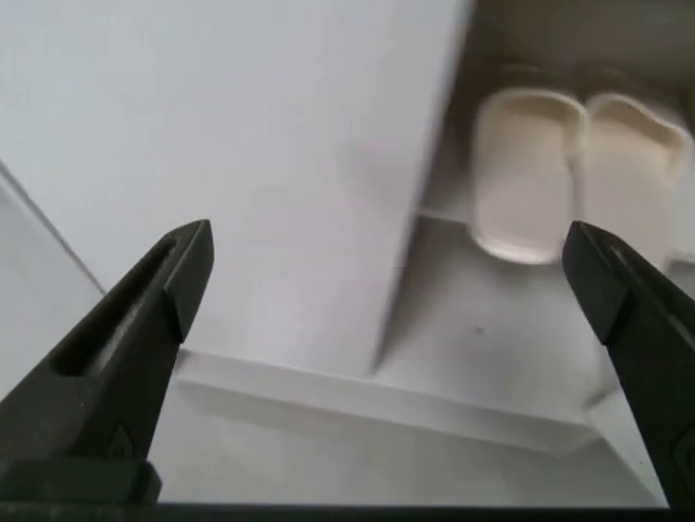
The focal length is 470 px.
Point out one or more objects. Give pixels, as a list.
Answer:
- white slippers (537, 173)

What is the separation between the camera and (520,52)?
16.13 inches

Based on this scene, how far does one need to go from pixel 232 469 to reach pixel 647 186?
1.728 ft

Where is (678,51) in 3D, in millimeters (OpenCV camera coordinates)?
(273, -173, 380)

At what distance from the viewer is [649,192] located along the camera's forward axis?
35.0 centimetres

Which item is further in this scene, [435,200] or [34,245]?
[34,245]

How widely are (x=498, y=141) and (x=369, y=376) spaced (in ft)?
0.924

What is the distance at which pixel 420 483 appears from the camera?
56.8cm

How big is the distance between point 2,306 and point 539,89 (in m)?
0.763

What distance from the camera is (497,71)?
0.414 meters

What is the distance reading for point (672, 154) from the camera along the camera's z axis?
0.363 m

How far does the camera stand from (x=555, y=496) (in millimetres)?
559

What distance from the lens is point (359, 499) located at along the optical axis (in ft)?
1.850

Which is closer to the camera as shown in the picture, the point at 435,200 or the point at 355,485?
the point at 435,200

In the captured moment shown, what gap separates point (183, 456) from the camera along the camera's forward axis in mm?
584

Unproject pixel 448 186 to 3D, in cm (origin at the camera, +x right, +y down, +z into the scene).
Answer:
(7.9, -5.9, 37.2)
